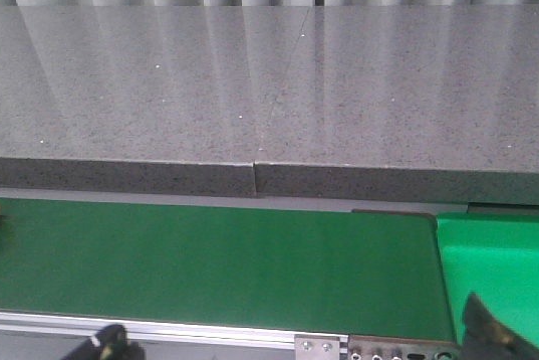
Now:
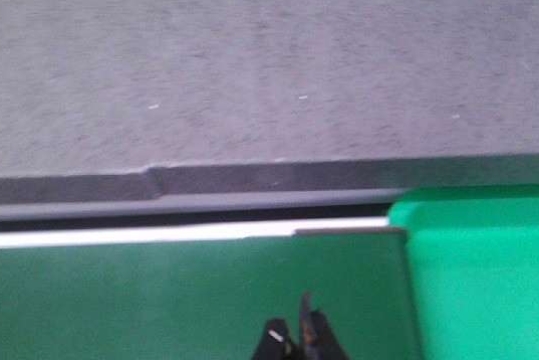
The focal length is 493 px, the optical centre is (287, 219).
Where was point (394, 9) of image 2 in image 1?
[432, 101]
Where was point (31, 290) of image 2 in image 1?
[165, 225]
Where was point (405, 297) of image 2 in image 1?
[433, 249]
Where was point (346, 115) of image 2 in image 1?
[395, 147]
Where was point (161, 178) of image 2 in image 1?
[261, 175]
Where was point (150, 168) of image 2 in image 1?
[256, 164]
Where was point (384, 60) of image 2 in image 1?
[424, 124]
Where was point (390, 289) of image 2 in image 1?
[422, 244]
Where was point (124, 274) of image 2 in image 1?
[230, 222]
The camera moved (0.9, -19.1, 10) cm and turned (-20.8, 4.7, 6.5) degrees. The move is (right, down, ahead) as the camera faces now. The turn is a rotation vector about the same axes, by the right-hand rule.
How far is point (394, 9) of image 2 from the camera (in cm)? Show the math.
Match in image 1: (432, 101)
Lens distortion: small
Without the rotation = (432, 101) rotated by (20.8, -4.7, -6.5) degrees = (383, -128)
Shift in y = -128 - 9 = -137 px
Pixels from centre = -128 - 219 = -347 px
Depth = (focal length * move down - pixels from centre * move ahead) / shift = (493 * (-19.1) - (-347) * 10) / (-137) = (-9416.3 - (-3470)) / (-137) = -5946.3 / (-137) = 43.4 cm
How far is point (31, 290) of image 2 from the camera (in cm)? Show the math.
Match in image 1: (165, 225)
Lens distortion: small
Without the rotation = (165, 225) rotated by (20.8, -4.7, -6.5) degrees = (103, 55)
Shift in y = 55 - 290 = -235 px
Pixels from centre = 55 - 219 = -164 px
Depth = (focal length * move down - pixels from centre * move ahead) / shift = (493 * (-19.1) - (-164) * 10) / (-235) = (-9416.3 - (-1640)) / (-235) = -7776.3 / (-235) = 33.1 cm
